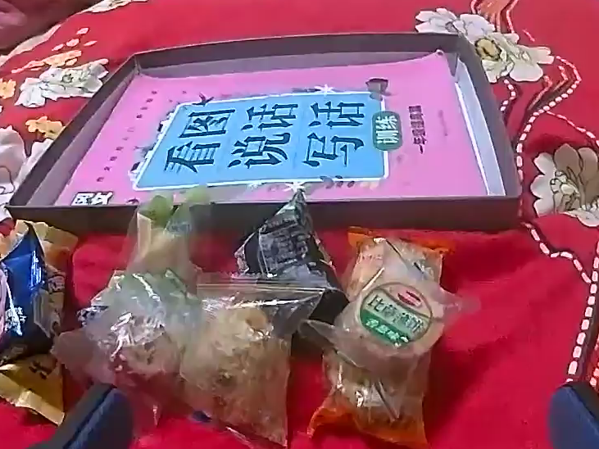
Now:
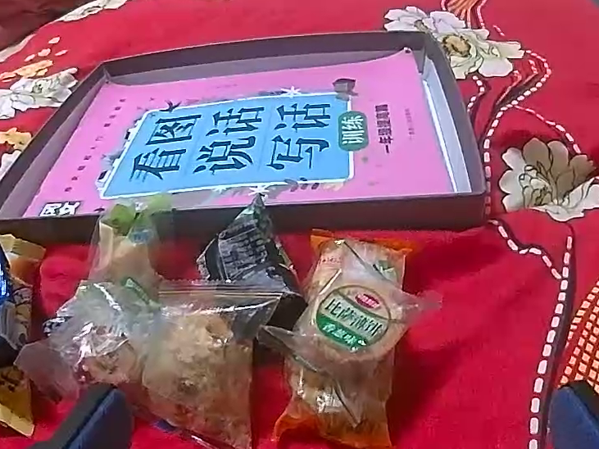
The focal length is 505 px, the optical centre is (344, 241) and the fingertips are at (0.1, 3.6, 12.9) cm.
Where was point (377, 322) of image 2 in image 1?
[419, 320]
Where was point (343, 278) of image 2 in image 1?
[386, 276]
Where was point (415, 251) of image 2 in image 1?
[451, 251]
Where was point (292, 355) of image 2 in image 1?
[333, 349]
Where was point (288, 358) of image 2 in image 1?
[328, 353]
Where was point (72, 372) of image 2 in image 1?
[108, 361]
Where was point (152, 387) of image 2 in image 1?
[189, 379]
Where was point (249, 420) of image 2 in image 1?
[285, 414]
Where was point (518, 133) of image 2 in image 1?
[549, 139]
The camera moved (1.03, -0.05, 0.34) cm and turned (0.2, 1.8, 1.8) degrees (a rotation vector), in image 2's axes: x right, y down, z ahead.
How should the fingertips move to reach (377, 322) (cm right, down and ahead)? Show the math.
Match in image 1: (419, 320)
Lens distortion: small
Without the rotation = (419, 320) rotated by (-0.2, -1.8, -1.8) degrees = (405, 319)
Parallax in x = 405 - 377 = 28 px
Pixels from centre = 405 - 344 = 61 px
Depth = (focal length × move right - pixels from centre × move ahead) / parallax = (505 × 1.03 - 61 × 0.34) / 28 = (520.15 - 20.74) / 28 = 499.41 / 28 = 17.8 cm
Right of the camera = (x - centre x) × depth / focal length = (377 - 344) × 17.8 / 505 = 1.2 cm
Down from the camera = (y - centre y) × depth / focal length = (322 - 241) × 17.8 / 505 = 2.9 cm
From the fingertips = (right, down, depth) - fingertips = (1.2, 2.9, 17.8) - (0.1, 3.6, 12.9) = (1.1, -0.7, 4.9) cm
Would the fingertips close on that exact spot? no
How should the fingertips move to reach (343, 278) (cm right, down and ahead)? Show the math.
Match in image 1: (386, 276)
Lens distortion: small
Without the rotation = (386, 276) rotated by (-0.2, -1.8, -1.8) degrees = (371, 277)
Parallax in x = 371 - 343 = 28 px
Pixels from centre = 371 - 344 = 27 px
Depth = (focal length × move right - pixels from centre × move ahead) / parallax = (505 × 1.03 - 27 × 0.34) / 28 = (520.15 - 9.18) / 28 = 510.97 / 28 = 18.2 cm
Right of the camera = (x - centre x) × depth / focal length = (343 - 344) × 18.2 / 505 = 0.0 cm
Down from the camera = (y - centre y) × depth / focal length = (278 - 241) × 18.2 / 505 = 1.3 cm
From the fingertips = (right, down, depth) - fingertips = (0.0, 1.3, 18.2) - (0.1, 3.6, 12.9) = (-0.1, -2.3, 5.3) cm
Would the fingertips close on that exact spot? no
